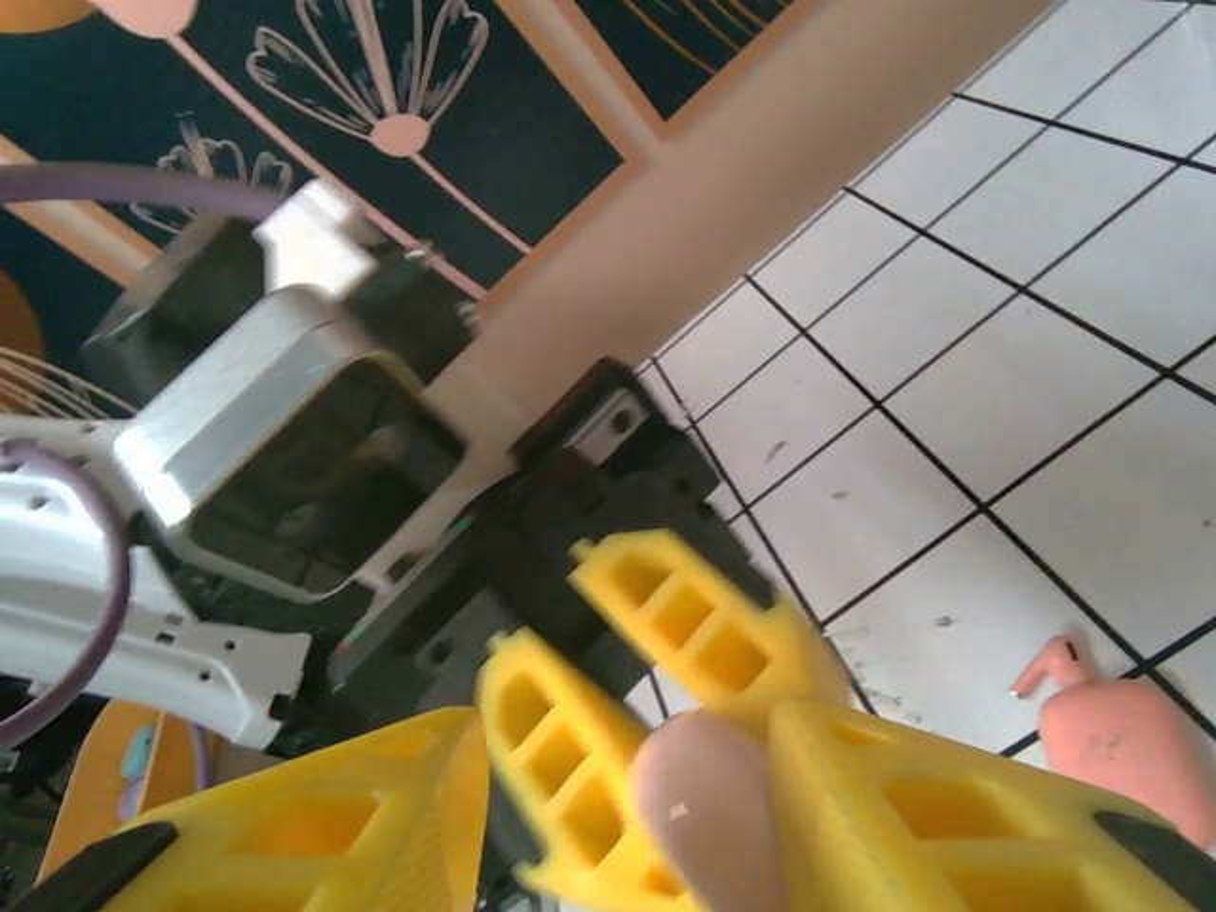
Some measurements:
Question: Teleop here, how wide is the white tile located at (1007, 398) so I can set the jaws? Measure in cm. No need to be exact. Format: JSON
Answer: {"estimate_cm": 9}

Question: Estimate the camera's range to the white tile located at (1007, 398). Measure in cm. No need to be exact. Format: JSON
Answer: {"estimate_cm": 39}

